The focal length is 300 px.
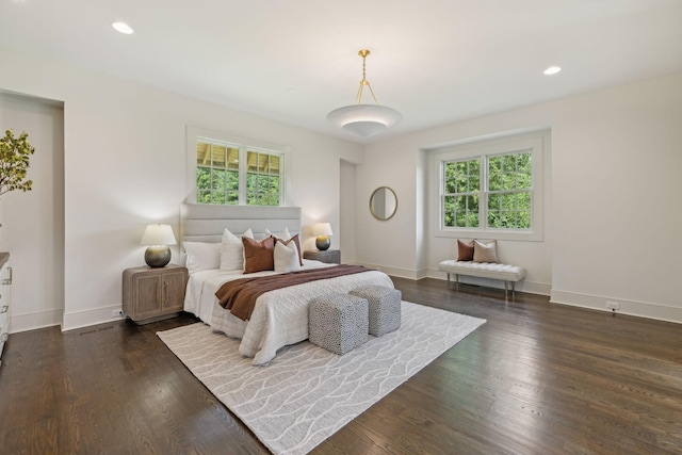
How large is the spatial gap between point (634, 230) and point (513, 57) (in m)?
2.77

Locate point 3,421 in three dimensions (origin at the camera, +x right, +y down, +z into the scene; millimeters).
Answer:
(-2043, 1175, 1830)

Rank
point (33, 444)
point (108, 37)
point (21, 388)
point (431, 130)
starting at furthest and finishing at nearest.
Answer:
1. point (431, 130)
2. point (108, 37)
3. point (21, 388)
4. point (33, 444)

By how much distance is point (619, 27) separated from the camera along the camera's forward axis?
2.68m

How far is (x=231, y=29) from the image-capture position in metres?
2.73

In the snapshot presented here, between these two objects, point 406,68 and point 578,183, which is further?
point 578,183

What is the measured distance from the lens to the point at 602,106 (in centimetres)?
407

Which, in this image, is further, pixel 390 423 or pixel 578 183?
pixel 578 183

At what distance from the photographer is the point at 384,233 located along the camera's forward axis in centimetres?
669

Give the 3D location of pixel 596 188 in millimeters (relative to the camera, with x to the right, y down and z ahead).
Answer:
(3505, -542, 4148)

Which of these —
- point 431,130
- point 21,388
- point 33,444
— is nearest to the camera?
point 33,444

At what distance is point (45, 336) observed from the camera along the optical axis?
315 cm

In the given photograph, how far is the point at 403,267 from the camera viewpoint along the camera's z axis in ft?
20.7

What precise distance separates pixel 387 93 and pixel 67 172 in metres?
3.91

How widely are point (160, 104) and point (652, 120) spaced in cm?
626

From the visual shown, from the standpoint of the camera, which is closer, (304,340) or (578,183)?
(304,340)

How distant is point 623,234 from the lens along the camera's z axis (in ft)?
13.0

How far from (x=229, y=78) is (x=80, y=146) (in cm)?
184

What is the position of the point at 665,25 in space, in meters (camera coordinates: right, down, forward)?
(2.86, -1.78, 2.66)

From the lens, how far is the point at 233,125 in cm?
473

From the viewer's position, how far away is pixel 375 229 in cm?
686

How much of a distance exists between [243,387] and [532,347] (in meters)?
2.65

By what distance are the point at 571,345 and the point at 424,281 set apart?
9.92ft
